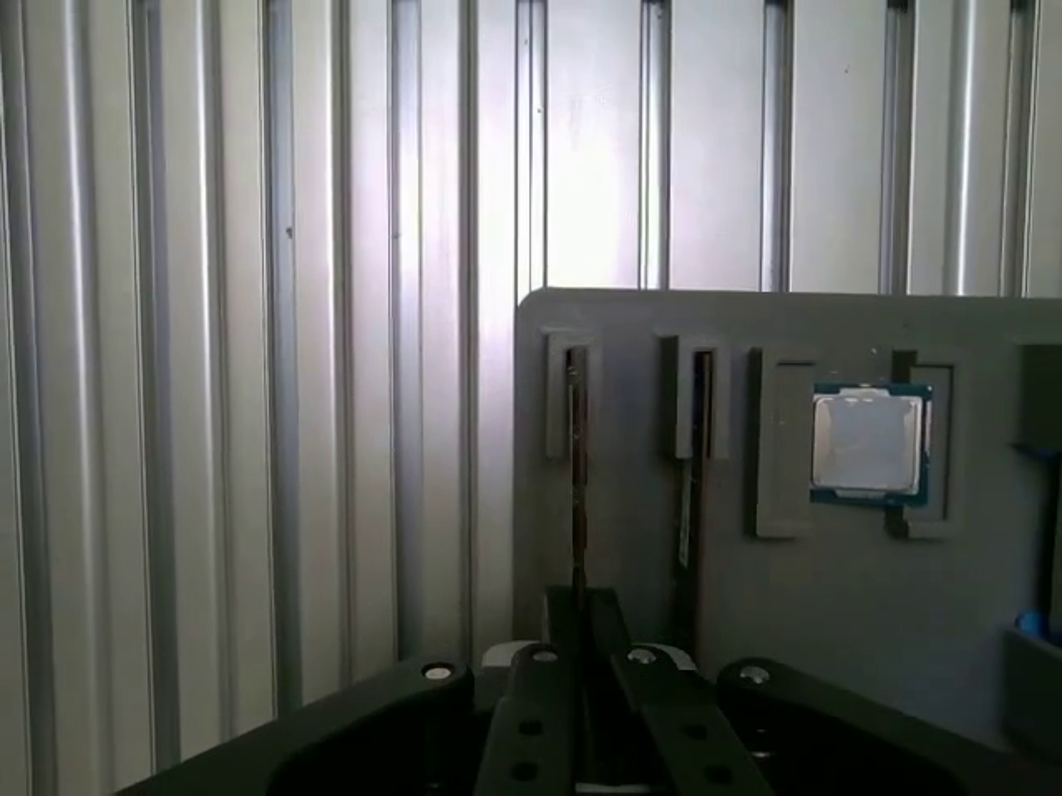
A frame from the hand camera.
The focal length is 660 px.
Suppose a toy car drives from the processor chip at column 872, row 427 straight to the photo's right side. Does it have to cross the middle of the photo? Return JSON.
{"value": "no"}
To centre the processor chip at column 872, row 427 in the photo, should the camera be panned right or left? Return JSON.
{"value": "right"}
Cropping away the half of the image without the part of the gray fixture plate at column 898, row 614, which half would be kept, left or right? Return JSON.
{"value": "right"}
